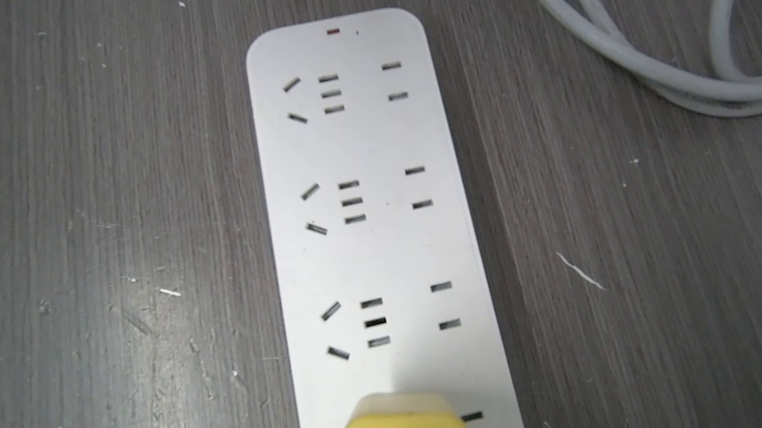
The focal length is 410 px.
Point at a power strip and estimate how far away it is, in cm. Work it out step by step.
Position in the image: (389, 316)
Edges: (288, 344), (489, 294)
Size in pixels = sqrt((489 - 288)**2 + (344 - 294)**2) = 207 px
Physical size ~ 7.1 cm
Distance = focal length * physical size / size in pixels = 410 * 7.1 / 207 = 14.1 cm
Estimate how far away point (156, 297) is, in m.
0.168
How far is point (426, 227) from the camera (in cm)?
14.6
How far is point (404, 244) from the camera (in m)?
0.144
